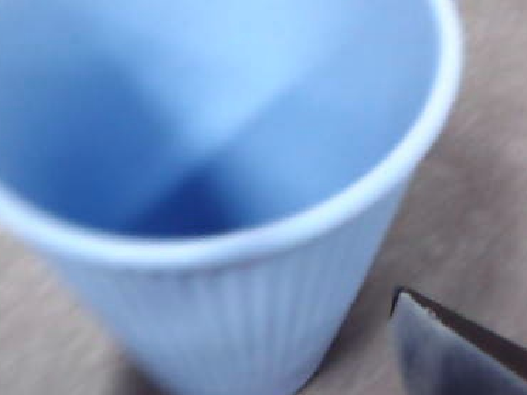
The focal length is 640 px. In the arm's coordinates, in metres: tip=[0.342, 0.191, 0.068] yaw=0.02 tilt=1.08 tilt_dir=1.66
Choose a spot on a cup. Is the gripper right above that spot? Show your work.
Cup: at (196, 95)
Going straight down, the gripper lands at: (191, 391)
Error right in the picture ≈ 0.007 m
Error up in the picture ≈ 0.055 m
Picture right, in the arm's axes = (cos(yaw), sin(yaw)) = (cos(0.02), sin(0.02)) = (1.000, 0.020)
Picture up, in the arm's axes = (-sin(yaw), cos(yaw)) = (-0.020, 1.000)
Move = error right × picture right + error up × picture up = 0.007 × (1.000, 0.020) + 0.055 × (-0.020, 1.000) = (0.006, 0.055) m
New position = tip + move = (0.342, 0.191) + (0.006, 0.055) = (0.348, 0.246) m
Distance to move = √(0.006² + 0.055²) = 0.055 m
Lined up (within 0.02 m)? 0.055 ≥ 0.02, so no
